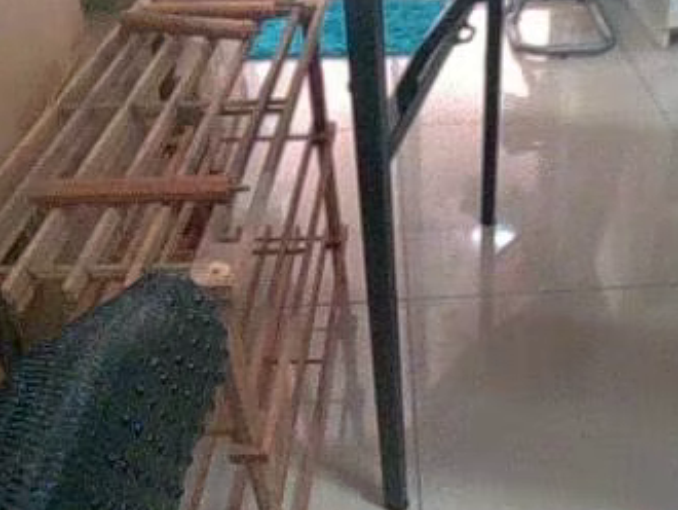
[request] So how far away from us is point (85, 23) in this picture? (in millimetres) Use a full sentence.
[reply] The distance between the lens and point (85, 23) is 1056 mm.
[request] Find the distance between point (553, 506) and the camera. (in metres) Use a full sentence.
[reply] Along the camera's viewing axis, point (553, 506) is 0.885 m out.
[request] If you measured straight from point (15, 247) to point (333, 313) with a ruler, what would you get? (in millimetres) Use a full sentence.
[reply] The Euclidean distance from point (15, 247) to point (333, 313) measures 546 mm.
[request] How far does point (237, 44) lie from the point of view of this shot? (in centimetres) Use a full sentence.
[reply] Point (237, 44) sits 89.9 cm from the camera.
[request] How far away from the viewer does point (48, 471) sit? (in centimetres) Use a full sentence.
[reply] Relative to the camera, point (48, 471) sits at a depth of 6.6 cm.
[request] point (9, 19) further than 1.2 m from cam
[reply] no
